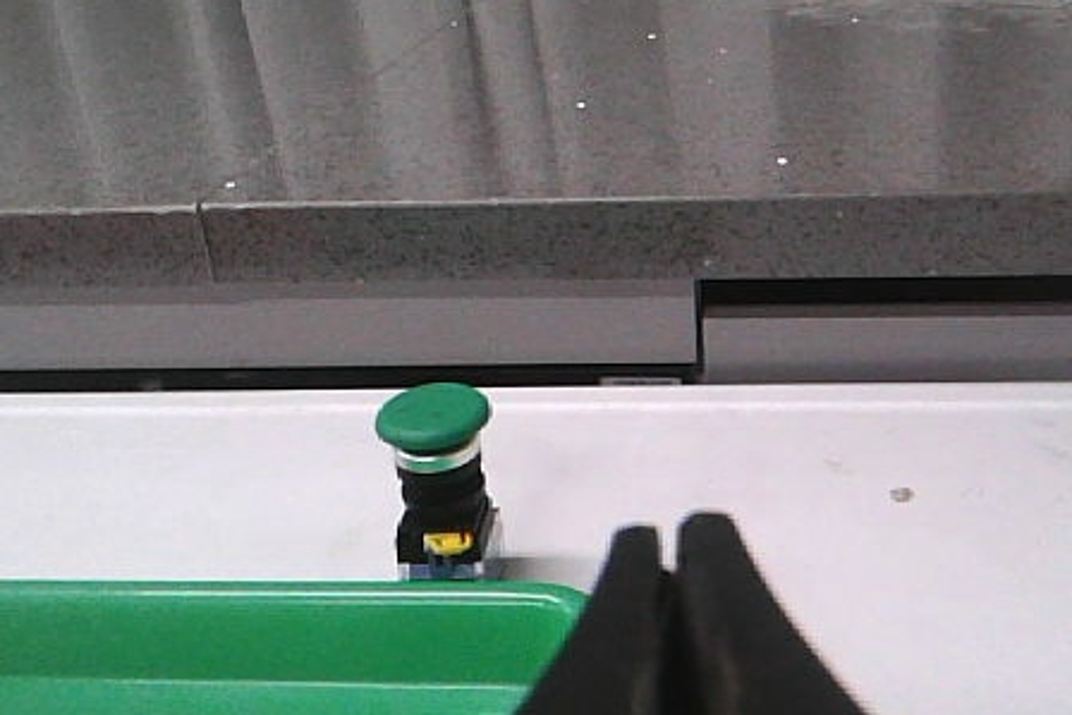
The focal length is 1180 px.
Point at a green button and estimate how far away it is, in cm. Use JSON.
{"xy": [434, 417], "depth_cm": 39.2}
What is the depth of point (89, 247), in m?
0.547
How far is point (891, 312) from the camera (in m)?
0.551
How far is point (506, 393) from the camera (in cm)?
56.6
